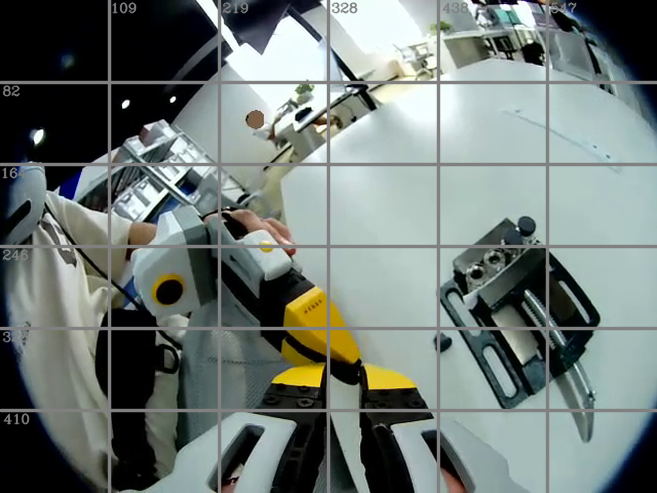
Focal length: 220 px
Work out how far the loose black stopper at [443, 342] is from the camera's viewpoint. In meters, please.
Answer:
0.182 meters.
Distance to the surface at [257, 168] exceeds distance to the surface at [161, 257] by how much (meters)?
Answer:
4.064 meters.
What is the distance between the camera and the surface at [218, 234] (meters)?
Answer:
0.131 meters.
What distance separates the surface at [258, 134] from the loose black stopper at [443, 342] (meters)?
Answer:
4.458 meters.
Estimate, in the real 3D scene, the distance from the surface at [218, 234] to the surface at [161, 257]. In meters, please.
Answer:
0.044 meters.
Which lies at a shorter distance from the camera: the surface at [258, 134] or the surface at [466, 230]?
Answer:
The surface at [466, 230].
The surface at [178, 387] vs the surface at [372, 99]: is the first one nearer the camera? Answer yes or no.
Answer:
Yes.
